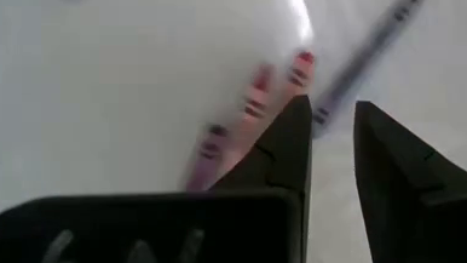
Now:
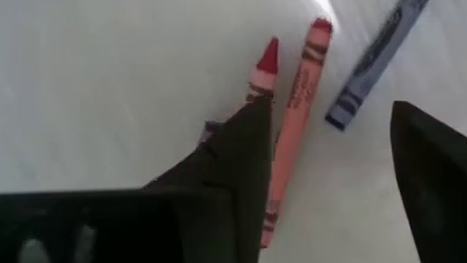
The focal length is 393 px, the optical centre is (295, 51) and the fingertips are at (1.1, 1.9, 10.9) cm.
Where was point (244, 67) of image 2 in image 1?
[242, 85]
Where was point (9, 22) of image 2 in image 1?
[56, 30]
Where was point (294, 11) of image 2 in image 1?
[285, 44]
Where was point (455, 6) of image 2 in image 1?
[410, 50]
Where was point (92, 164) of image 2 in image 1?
[114, 156]
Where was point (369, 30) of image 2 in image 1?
[342, 64]
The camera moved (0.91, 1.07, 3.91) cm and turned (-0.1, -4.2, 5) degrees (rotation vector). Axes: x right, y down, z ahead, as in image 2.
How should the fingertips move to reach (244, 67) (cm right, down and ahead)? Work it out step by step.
Match in image 1: (242, 85)
Lens distortion: small
Without the rotation = (242, 85) rotated by (0.1, 4.2, -5) degrees = (274, 87)
Parallax in x = 274 - 244 = 30 px
Pixels from centre = 274 - 295 = -21 px
Depth = (focal length * move right - pixels from centre * move ahead) / parallax = (393 * 0.91 - (-21) * 3.91) / 30 = (357.63 - (-82.11)) / 30 = 439.74 / 30 = 14.7 cm
Right of the camera = (x - centre x) * depth / focal length = (244 - 295) * 14.7 / 393 = -1.9 cm
Down from the camera = (y - centre y) * depth / focal length = (67 - 51) * 14.7 / 393 = 0.6 cm
Offset = (right, down, depth) - fingertips = (-1.9, 0.6, 14.7) - (1.1, 1.9, 10.9) = (-3.0, -1.3, 3.8) cm
Between the fingers? no
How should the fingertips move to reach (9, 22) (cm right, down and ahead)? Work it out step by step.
Match in image 1: (56, 30)
Lens distortion: small
Without the rotation = (56, 30) rotated by (0.1, 4.2, -5) degrees = (93, 49)
Parallax in x = 93 - 9 = 84 px
Pixels from centre = 93 - 295 = -202 px
Depth = (focal length * move right - pixels from centre * move ahead) / parallax = (393 * 0.91 - (-202) * 3.91) / 84 = (357.63 - (-789.82)) / 84 = 1147.45 / 84 = 13.7 cm
Right of the camera = (x - centre x) * depth / focal length = (9 - 295) * 13.7 / 393 = -10.0 cm
Down from the camera = (y - centre y) * depth / focal length = (22 - 51) * 13.7 / 393 = -1.0 cm
Offset = (right, down, depth) - fingertips = (-10.0, -1.0, 13.7) - (1.1, 1.9, 10.9) = (-11.1, -2.9, 2.8) cm
Between the fingers? no
